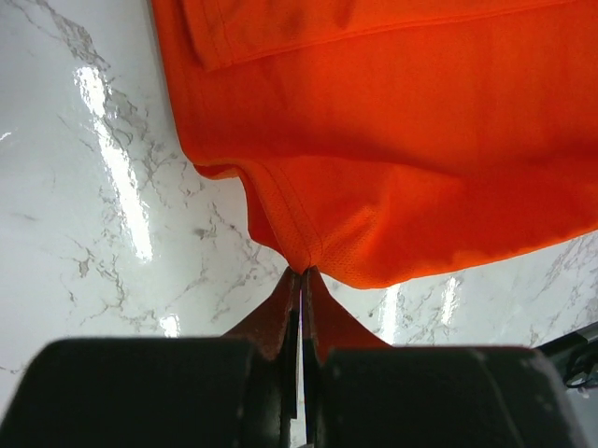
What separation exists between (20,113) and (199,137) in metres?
0.080

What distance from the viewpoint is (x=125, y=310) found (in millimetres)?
234

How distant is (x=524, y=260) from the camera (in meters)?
0.372

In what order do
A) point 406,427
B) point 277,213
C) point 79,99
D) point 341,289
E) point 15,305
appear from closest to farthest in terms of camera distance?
point 406,427 < point 277,213 < point 79,99 < point 15,305 < point 341,289

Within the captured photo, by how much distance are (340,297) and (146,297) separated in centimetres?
14.7

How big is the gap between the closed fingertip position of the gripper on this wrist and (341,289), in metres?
0.154

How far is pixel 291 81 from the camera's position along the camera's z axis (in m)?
0.200

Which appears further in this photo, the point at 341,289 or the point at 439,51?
the point at 341,289

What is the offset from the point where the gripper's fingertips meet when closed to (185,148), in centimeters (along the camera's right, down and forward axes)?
(-6.1, -5.9, 4.3)

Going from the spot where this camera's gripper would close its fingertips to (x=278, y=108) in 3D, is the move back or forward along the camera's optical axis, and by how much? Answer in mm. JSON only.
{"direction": "forward", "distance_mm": 54}

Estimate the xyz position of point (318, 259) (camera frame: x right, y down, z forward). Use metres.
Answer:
(0.005, 0.013, 0.141)

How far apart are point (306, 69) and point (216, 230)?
0.109 m

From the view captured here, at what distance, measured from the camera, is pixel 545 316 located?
0.448m

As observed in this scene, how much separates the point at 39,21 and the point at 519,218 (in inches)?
11.11

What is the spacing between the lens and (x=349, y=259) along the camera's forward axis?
0.159m

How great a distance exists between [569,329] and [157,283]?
531 millimetres

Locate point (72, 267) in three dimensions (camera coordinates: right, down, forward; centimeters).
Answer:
(-13.3, 2.4, 20.8)

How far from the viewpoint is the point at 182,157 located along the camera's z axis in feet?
0.663

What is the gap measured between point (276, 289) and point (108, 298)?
161 mm

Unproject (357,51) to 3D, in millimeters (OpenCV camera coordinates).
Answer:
(30, -99, 207)

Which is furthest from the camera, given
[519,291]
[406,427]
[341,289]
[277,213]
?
[519,291]

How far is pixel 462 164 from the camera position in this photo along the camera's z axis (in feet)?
0.839

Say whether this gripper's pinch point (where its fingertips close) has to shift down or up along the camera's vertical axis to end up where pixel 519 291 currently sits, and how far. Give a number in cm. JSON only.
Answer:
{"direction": "down", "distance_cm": 5.4}

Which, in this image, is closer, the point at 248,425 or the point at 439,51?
the point at 248,425

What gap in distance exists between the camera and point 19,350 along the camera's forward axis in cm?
22.1

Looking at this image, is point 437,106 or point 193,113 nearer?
point 193,113

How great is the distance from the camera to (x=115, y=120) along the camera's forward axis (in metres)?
0.182
